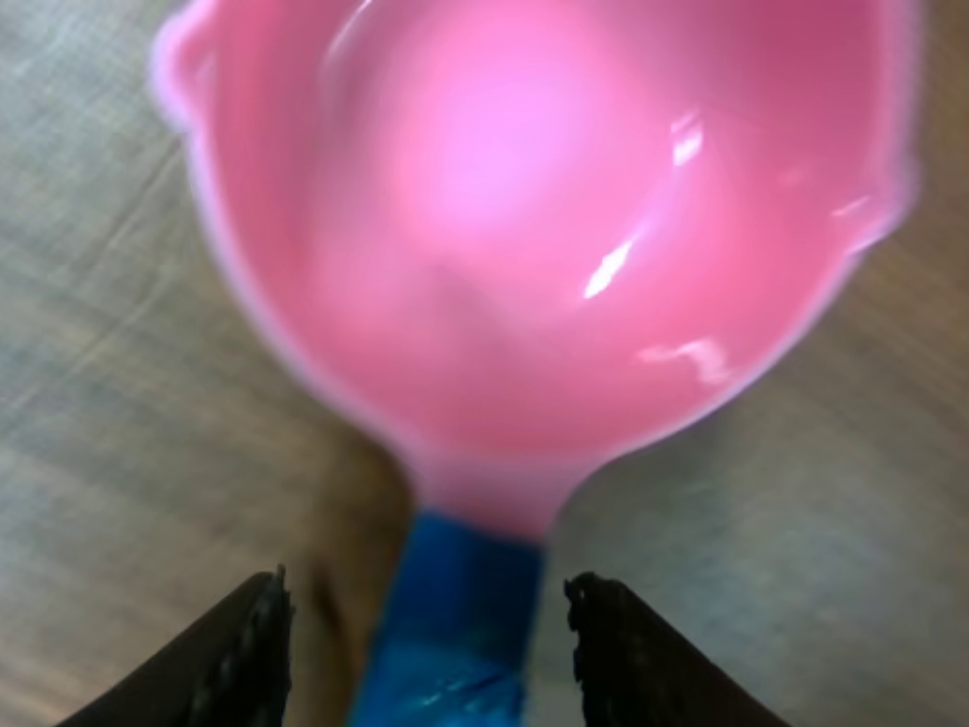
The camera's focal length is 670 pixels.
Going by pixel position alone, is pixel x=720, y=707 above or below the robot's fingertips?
Below.
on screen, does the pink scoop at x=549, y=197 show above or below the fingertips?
Above.
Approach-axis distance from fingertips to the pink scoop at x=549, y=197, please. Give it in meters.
Approx. 0.03 m.
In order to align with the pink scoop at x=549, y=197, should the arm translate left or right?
Right.
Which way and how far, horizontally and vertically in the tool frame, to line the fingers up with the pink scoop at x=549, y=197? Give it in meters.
Right 0.02 m, then up 0.05 m.
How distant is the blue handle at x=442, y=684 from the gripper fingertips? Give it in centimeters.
Approx. 1 cm.
